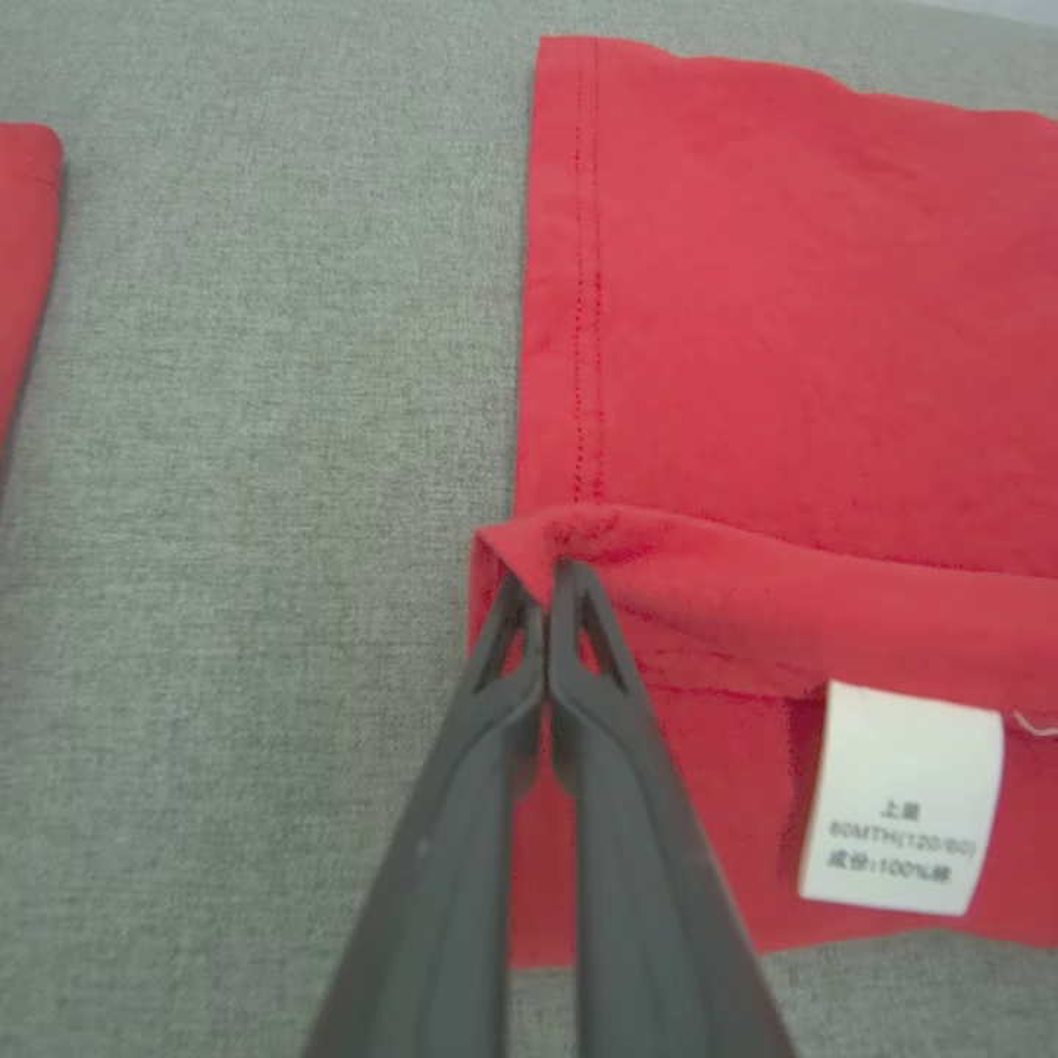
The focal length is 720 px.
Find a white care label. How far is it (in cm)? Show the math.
Pixel: (901, 795)
Edge pixels: (888, 909), (920, 699)
Size in pixels = sqrt((920 - 888)^2 + (909 - 699)^2) = 212 px
Real size: about 3.0 cm
Depth = focal length * real size / size in pixels = 720 * 3.0 / 212 = 10.2 cm
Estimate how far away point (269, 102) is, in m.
0.187
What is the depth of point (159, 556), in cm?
13.1
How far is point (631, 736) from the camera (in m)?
0.069
